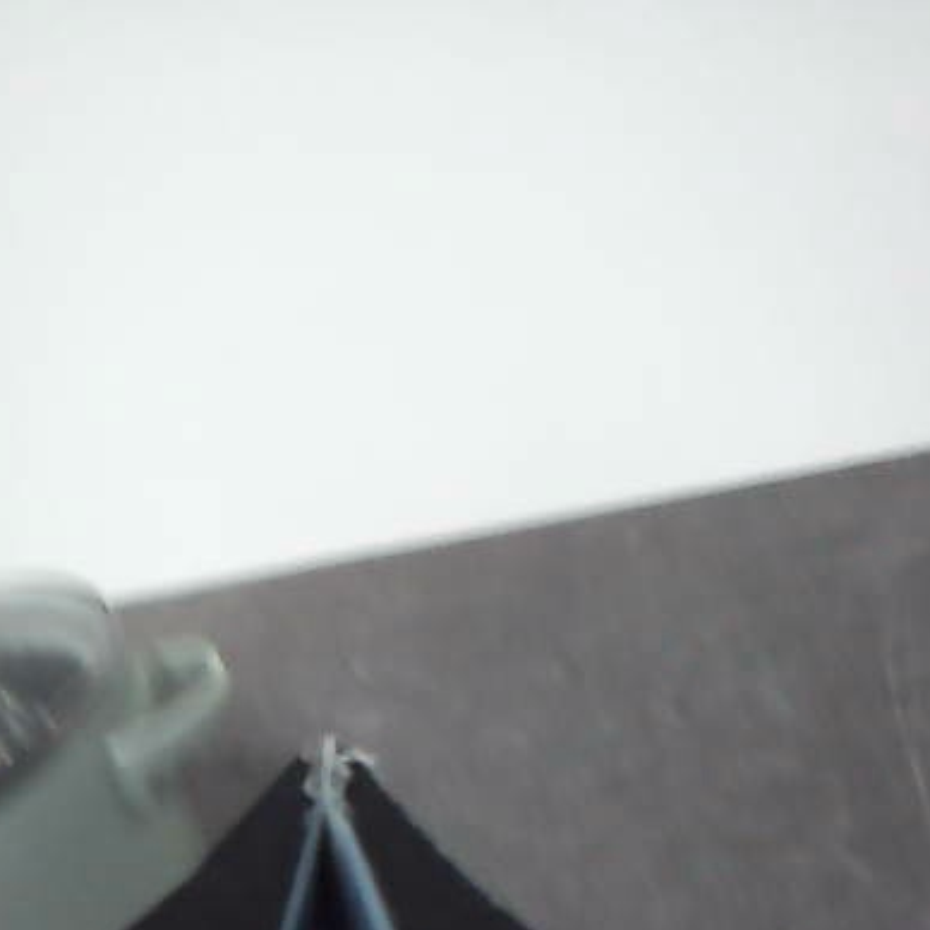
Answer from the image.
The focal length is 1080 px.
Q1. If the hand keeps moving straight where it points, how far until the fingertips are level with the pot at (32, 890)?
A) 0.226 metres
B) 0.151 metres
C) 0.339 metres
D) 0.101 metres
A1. B

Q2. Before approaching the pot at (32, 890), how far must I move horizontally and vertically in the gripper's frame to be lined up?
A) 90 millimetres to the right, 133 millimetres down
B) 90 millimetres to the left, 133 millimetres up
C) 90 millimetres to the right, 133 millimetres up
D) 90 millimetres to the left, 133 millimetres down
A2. D

